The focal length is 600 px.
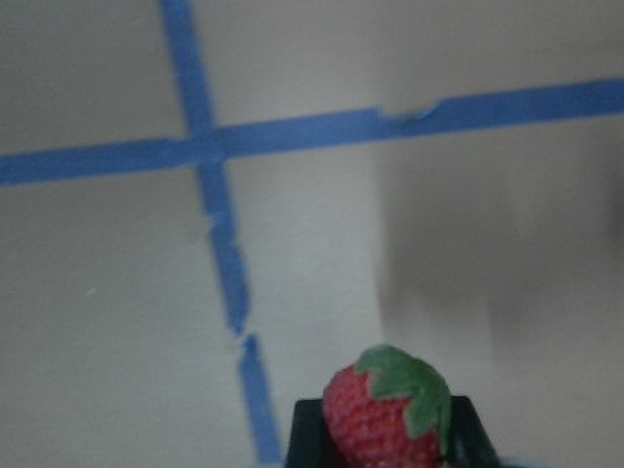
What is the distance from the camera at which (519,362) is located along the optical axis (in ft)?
0.597

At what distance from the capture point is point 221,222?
187mm

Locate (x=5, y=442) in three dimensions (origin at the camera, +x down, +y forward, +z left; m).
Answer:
(0.078, 0.229, 0.114)

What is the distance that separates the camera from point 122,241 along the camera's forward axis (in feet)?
0.641

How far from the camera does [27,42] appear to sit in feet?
0.598

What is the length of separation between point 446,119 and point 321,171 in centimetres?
3.9

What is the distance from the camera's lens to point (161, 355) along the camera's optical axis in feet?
0.673

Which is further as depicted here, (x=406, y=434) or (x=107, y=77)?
(x=107, y=77)

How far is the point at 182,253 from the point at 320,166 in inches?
2.11

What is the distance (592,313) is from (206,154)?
125 millimetres

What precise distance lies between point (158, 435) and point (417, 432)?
117mm

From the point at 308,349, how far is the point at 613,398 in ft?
0.312

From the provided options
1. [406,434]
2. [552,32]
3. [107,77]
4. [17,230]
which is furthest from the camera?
[17,230]

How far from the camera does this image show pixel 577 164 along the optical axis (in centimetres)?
16.3

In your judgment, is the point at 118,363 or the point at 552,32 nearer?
the point at 552,32

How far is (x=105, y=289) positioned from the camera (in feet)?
0.662

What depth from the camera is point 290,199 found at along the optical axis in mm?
181

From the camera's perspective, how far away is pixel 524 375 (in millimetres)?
183

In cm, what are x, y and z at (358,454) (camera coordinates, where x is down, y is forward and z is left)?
(4.8, 13.1, -1.0)

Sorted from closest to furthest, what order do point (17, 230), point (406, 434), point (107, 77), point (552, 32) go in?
point (406, 434) < point (552, 32) < point (107, 77) < point (17, 230)

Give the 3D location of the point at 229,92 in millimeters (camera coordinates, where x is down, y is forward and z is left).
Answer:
(-41, 175, 24)

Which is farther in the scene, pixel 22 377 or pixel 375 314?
pixel 22 377

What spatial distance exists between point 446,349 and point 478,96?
0.255 feet
